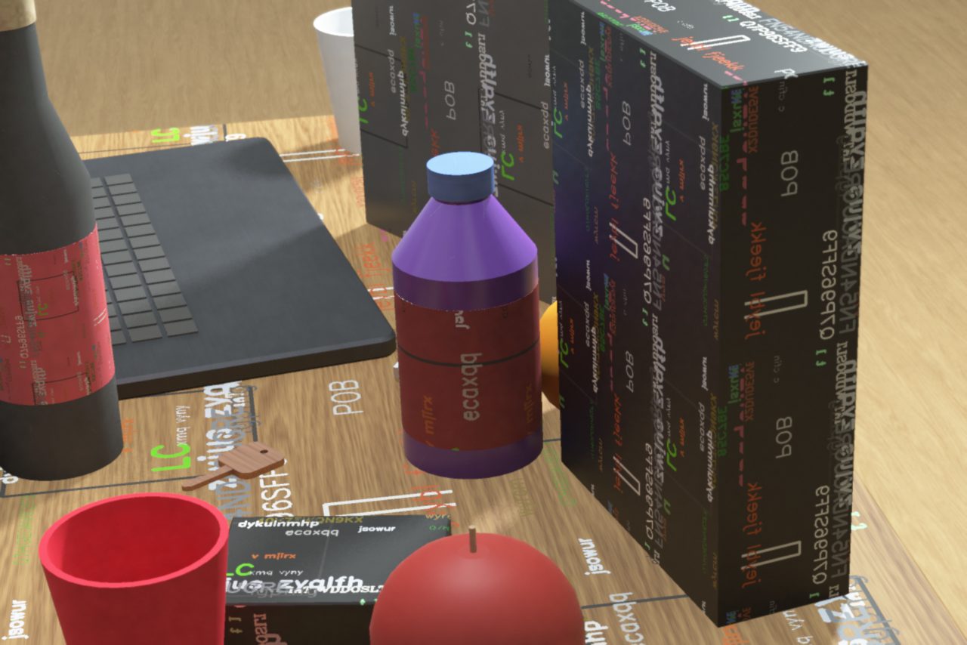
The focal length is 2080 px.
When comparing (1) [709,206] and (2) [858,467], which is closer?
(1) [709,206]

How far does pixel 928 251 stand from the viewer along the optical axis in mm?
3029

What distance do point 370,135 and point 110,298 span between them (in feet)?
0.63

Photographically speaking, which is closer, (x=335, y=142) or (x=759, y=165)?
(x=759, y=165)

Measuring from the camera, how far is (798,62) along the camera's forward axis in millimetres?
768

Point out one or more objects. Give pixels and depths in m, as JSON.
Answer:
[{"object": "key", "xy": [241, 464], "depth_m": 0.977}]

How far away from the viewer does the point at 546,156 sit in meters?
1.10

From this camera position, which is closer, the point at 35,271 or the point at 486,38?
the point at 35,271

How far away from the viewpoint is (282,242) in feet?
3.97

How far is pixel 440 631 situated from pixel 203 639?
91 millimetres

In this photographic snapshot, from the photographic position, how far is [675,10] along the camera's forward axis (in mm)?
838

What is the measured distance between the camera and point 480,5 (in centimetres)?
111.3

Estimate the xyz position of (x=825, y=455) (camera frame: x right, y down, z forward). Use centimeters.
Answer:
(13.6, 5.3, 82.5)

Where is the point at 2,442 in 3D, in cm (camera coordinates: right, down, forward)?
(-22.7, 5.7, 98.0)

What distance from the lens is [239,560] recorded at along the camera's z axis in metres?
0.85

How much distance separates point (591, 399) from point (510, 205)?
24.6 cm

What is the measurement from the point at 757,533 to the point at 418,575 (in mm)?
153

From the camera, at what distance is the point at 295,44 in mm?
4143
